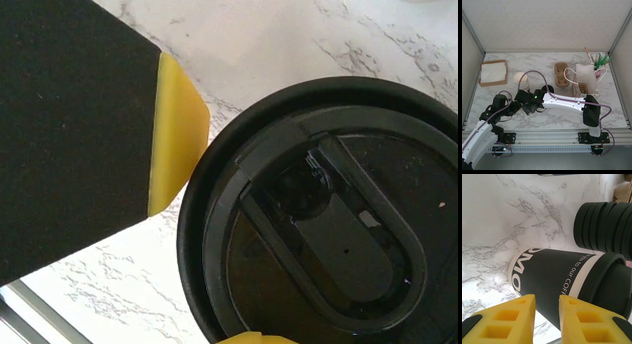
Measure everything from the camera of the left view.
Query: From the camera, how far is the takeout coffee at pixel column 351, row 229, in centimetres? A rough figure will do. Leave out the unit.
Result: 9
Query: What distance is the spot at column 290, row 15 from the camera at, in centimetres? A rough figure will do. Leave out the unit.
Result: 21
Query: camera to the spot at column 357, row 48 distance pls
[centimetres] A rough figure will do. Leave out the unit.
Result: 21
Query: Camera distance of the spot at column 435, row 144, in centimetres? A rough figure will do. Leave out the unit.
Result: 9
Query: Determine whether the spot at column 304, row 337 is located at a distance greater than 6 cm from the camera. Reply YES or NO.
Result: YES
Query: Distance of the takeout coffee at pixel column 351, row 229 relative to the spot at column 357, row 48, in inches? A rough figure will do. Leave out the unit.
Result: 6
